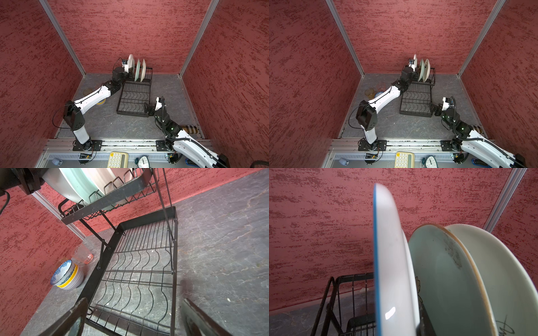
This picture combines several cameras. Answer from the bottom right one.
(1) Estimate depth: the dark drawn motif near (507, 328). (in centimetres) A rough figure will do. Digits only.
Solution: 11
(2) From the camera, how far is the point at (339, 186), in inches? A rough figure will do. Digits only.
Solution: 11
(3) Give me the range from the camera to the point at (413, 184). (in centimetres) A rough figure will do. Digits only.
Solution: 32
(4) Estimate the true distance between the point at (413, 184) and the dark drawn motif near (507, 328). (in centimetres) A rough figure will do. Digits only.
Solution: 34
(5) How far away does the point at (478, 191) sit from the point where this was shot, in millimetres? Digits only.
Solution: 425
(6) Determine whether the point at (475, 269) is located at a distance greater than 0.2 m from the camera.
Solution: no
